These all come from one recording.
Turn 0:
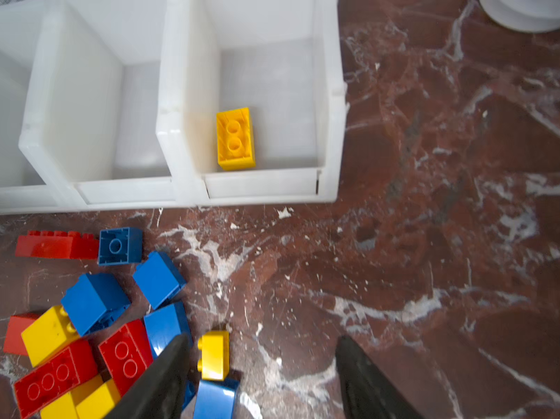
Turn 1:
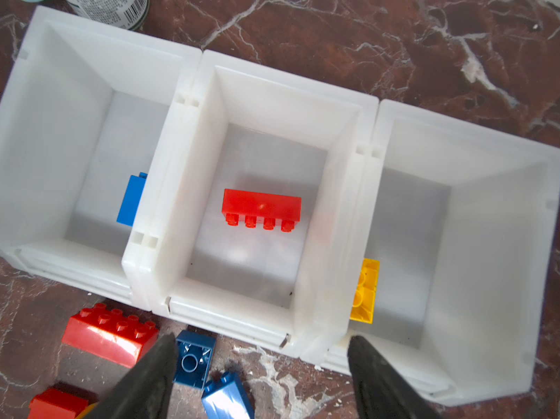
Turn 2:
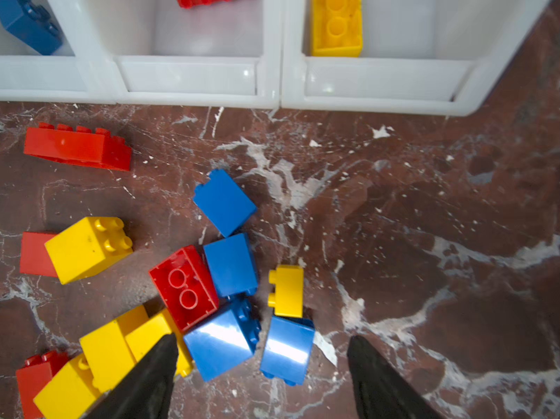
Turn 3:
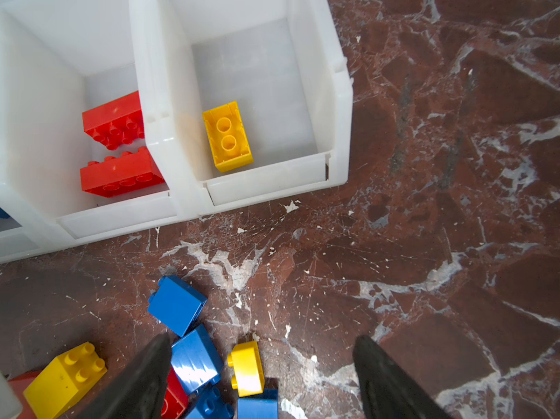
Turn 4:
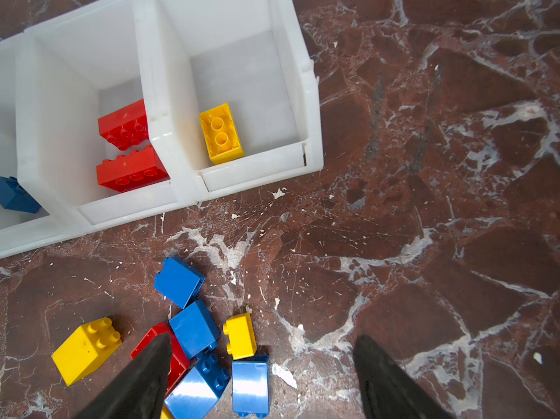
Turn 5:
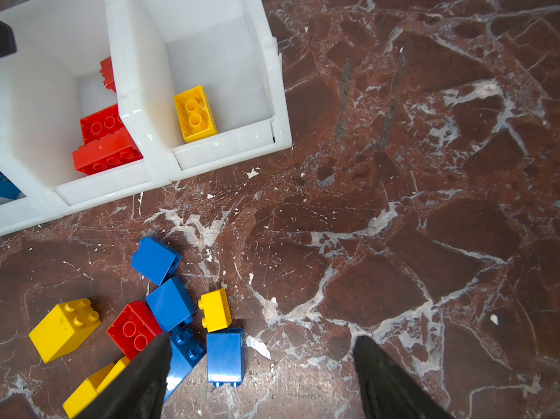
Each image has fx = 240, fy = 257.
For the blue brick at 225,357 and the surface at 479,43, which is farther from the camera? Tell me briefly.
Looks like the surface at 479,43.
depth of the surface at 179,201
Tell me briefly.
0.247 m from the camera.
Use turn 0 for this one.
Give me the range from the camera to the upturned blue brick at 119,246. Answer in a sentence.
Its depth is about 0.223 m.
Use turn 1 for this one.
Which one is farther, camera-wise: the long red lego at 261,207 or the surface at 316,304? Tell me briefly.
the long red lego at 261,207
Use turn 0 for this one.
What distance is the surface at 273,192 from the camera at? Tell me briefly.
Roughly 0.194 m from the viewpoint.
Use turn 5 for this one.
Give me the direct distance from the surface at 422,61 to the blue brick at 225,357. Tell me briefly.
About 0.331 m.
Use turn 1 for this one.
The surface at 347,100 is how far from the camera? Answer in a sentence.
I'd say 0.159 m.
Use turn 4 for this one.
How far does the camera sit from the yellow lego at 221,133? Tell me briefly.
Depth: 0.229 m.
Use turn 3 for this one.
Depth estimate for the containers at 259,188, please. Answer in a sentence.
It's about 0.180 m away.
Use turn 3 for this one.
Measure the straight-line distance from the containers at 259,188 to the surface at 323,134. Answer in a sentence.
I get 0.065 m.
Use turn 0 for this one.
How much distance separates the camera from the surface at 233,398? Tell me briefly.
0.187 m from the camera.
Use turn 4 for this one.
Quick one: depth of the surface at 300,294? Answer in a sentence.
The camera is 0.226 m from the surface at 300,294.
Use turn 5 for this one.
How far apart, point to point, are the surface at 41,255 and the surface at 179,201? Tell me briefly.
0.175 m
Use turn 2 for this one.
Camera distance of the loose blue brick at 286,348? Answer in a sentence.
That's 0.168 m.
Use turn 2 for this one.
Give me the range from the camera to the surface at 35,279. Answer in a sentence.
The camera is 0.189 m from the surface at 35,279.
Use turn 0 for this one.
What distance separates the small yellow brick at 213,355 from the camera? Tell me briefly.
Looks like 0.194 m.
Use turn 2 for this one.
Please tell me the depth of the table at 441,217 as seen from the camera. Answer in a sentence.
That's 0.186 m.
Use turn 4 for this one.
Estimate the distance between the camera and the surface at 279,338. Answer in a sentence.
It's roughly 0.221 m from the lens.
